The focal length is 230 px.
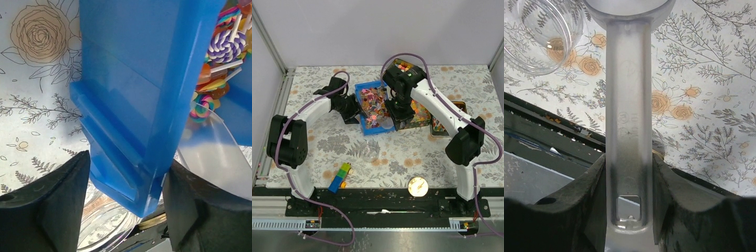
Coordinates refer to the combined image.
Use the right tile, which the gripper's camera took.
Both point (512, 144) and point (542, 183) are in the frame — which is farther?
point (542, 183)

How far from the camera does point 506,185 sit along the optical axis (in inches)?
22.50

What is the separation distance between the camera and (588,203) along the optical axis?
0.227ft

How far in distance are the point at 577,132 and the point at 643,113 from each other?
1.002 feet

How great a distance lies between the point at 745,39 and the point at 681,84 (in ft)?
0.30

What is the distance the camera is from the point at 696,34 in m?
0.26

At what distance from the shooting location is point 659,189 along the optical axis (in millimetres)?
85

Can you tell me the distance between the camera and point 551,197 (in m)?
0.08

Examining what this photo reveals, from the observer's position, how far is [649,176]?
12.4cm

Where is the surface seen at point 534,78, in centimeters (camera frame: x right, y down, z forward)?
(-14.2, -6.9, 33.7)

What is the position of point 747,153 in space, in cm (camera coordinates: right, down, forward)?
(19.5, 4.6, 37.3)

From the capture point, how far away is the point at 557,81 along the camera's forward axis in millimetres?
333

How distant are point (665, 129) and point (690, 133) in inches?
1.56

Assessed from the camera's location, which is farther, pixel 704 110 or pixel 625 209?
pixel 704 110

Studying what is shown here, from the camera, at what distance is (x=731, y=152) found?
0.38 meters

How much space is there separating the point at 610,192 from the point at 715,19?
0.22 m

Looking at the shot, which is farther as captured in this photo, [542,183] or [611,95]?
[542,183]
